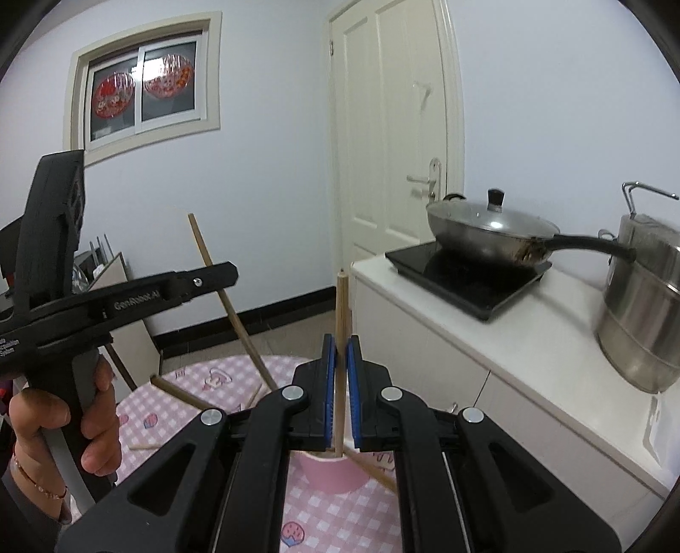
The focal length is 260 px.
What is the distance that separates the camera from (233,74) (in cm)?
109.7

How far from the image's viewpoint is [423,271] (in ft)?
1.62

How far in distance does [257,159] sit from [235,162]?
0.13m

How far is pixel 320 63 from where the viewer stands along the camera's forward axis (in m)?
1.28

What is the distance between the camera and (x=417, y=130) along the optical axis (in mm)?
903

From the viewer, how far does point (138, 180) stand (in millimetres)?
1086

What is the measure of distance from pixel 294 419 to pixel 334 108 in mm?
1683

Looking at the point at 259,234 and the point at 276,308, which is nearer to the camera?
the point at 259,234

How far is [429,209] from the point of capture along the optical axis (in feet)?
1.80

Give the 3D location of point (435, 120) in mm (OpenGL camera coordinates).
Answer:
(360, 585, -808)

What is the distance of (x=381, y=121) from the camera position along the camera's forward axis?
1073mm

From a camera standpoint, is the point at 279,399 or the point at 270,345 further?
the point at 270,345

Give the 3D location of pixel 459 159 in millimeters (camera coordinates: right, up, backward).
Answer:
(418, 407, -776)

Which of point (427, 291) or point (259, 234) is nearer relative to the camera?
point (427, 291)

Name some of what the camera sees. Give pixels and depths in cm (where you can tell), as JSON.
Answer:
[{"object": "white counter", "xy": [531, 357], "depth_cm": 30.3}, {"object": "steel pot", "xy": [642, 315]}, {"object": "lidded wok", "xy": [489, 232], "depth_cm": 39.6}]

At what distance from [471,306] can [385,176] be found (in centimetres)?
94.0

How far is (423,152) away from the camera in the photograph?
3.010 ft

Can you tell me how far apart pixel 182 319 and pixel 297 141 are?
1356mm
